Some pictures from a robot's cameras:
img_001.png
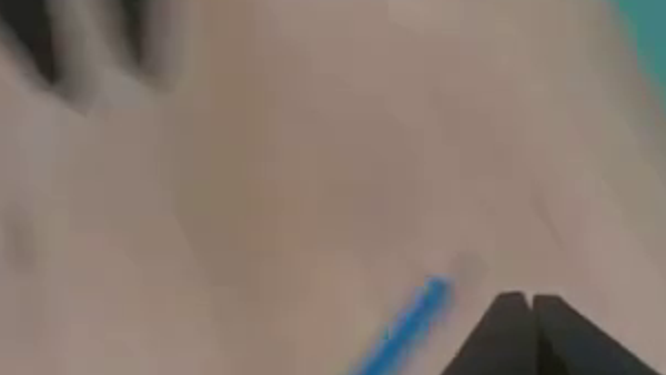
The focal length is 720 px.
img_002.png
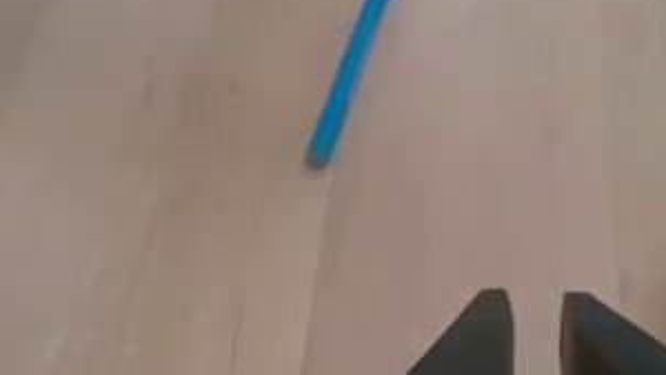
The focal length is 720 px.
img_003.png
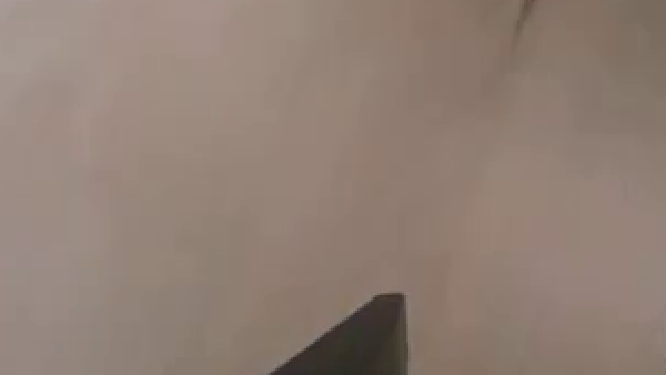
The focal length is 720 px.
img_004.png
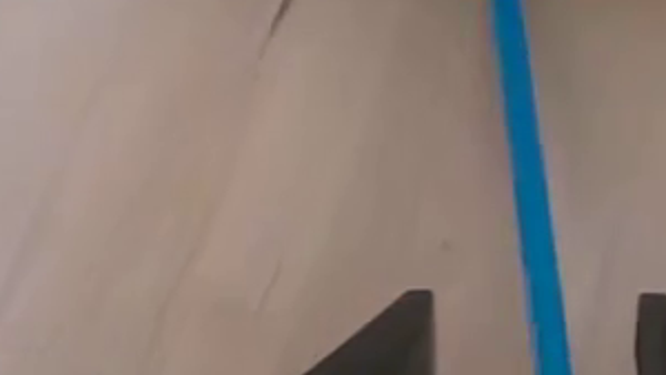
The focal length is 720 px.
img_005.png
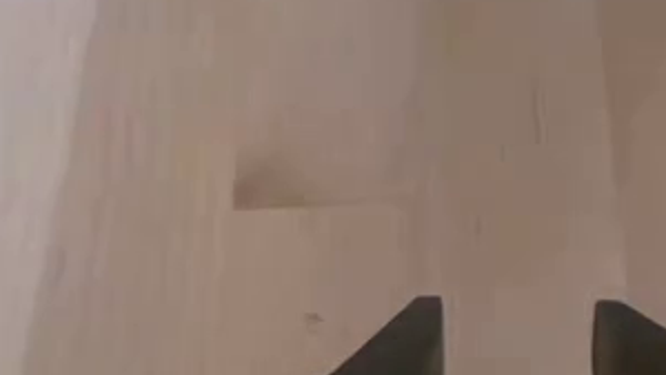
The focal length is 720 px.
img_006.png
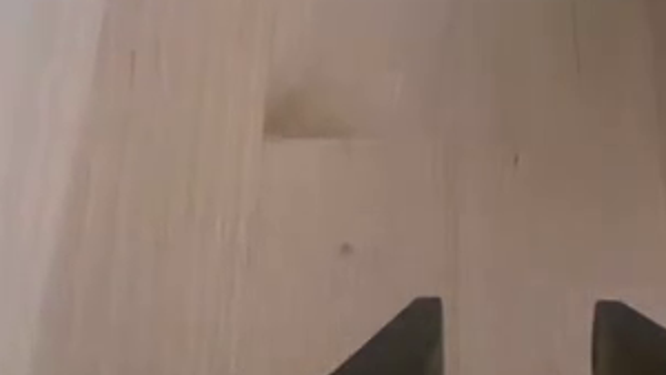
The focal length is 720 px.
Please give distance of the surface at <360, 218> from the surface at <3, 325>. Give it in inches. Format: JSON {"answer_in": 3}
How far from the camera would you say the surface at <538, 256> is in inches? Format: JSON {"answer_in": 6}
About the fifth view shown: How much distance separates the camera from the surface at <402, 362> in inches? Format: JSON {"answer_in": 3}
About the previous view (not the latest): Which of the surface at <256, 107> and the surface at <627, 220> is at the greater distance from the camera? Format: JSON {"answer": "surface at <256, 107>"}
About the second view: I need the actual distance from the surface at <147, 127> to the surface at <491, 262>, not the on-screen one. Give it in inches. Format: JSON {"answer_in": 4}
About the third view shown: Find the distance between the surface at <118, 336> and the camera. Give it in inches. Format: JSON {"answer_in": 6}
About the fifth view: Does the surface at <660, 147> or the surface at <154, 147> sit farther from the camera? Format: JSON {"answer": "surface at <154, 147>"}
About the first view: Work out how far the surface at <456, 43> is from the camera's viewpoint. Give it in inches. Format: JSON {"answer_in": 11}
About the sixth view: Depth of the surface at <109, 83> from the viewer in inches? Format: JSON {"answer_in": 8}
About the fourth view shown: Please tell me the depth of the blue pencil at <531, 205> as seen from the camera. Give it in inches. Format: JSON {"answer_in": 7}
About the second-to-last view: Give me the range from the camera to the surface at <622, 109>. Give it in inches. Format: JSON {"answer_in": 7}
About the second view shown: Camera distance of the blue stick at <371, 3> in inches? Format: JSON {"answer_in": 10}
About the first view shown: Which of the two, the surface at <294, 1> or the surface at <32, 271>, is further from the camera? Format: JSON {"answer": "surface at <294, 1>"}
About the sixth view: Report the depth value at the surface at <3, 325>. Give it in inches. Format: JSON {"answer_in": 7}
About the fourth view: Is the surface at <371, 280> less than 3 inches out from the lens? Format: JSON {"answer": false}
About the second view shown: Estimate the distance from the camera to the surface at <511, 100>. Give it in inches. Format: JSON {"answer_in": 10}
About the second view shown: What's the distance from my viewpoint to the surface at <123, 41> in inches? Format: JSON {"answer_in": 10}
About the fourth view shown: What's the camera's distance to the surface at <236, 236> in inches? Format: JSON {"answer_in": 7}
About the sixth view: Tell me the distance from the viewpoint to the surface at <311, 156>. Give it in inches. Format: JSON {"answer_in": 7}
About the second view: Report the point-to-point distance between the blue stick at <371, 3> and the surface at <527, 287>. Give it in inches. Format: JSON {"answer_in": 5}
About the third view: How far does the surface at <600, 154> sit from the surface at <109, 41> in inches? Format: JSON {"answer_in": 4}
